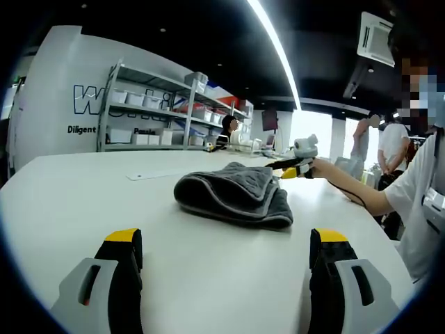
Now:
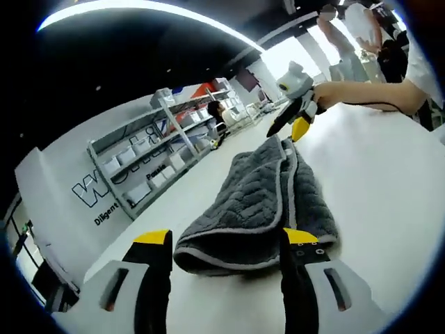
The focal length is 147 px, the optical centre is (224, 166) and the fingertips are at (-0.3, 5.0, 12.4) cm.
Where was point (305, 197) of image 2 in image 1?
[279, 200]
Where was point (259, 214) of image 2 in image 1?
[253, 189]
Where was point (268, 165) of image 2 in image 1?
[264, 175]
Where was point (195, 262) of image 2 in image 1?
[195, 193]
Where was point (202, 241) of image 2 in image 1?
[213, 181]
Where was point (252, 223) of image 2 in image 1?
[249, 189]
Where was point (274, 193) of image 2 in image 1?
[261, 188]
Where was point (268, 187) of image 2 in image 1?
[259, 184]
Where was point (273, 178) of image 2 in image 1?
[263, 183]
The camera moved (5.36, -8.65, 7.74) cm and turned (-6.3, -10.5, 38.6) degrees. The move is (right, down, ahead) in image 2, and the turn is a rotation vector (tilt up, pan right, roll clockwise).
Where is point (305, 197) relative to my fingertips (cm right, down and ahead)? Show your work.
Same point in image 1: (279, 200)
Lens distortion: too large to triangulate
Estimated depth ≈ 14.5 cm
Right of the camera ≈ 9.2 cm
Down from the camera ≈ 3.5 cm
Offset = (right, down, depth) - fingertips = (9.2, 3.5, 14.5) - (-0.3, 5.0, 12.4) = (9.5, -1.5, 2.1) cm
Is that point where the fingertips would close? no
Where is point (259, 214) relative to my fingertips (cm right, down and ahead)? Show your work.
Same point in image 1: (253, 189)
Lens distortion: small
Without the rotation = (253, 189) rotated by (6.3, 10.5, -38.6) degrees = (284, 141)
Disparity in y = 141 - 214 = -73 px
Pixels from centre = 141 - 166 = -25 px
Depth = (focal length × move down - pixels from centre × move ahead) / disparity = (147 × (-8.65) - (-25) × 7.74) / (-73) = (-1271.55 - (-193.5)) / (-73) = -1078.05 / (-73) = 14.8 cm
Right of the camera ≈ 3.7 cm
Down from the camera ≈ 5.1 cm
Offset = (right, down, depth) - fingertips = (3.7, 5.1, 14.8) - (-0.3, 5.0, 12.4) = (4.0, 0.1, 2.4) cm
Is that point where the fingertips would close? no
